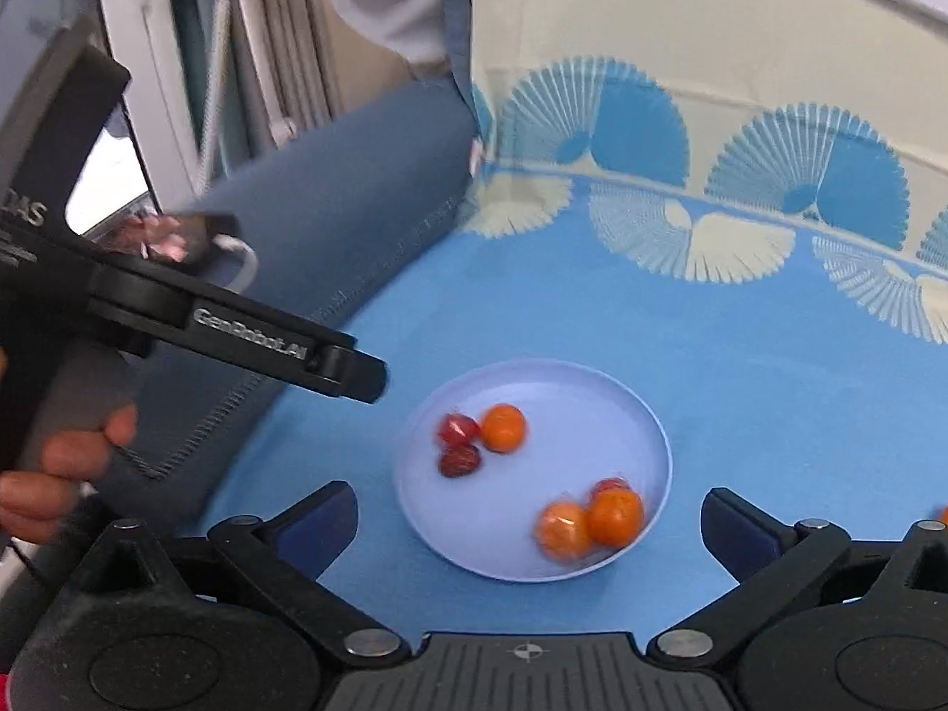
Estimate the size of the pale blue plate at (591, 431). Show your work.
True size ≈ 20.0 cm
Opposite edges: (394, 471), (671, 471)
Size in pixels = 671 - 394 = 277 px
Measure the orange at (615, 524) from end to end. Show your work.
True size ≈ 3.8 cm
Opposite edges: (615, 487), (615, 547)
Size in pixels = 547 - 487 = 60 px
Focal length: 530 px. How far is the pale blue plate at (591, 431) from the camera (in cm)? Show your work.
Distance from the camera = focal length · true size / size in pixels = 530 · 20.0 / 277 = 38.3 cm
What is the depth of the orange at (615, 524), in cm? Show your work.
Distance from the camera = focal length · true size / size in pixels = 530 · 3.8 / 60 = 33.6 cm
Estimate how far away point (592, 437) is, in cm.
41.0
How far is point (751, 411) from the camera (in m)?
0.428
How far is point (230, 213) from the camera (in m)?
0.398
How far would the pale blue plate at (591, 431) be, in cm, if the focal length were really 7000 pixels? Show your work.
Distance from the camera = focal length · true size / size in pixels = 7000 · 20.0 / 277 = 505.4 cm
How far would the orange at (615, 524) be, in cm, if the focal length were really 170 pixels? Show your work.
Distance from the camera = focal length · true size / size in pixels = 170 · 3.8 / 60 = 10.8 cm
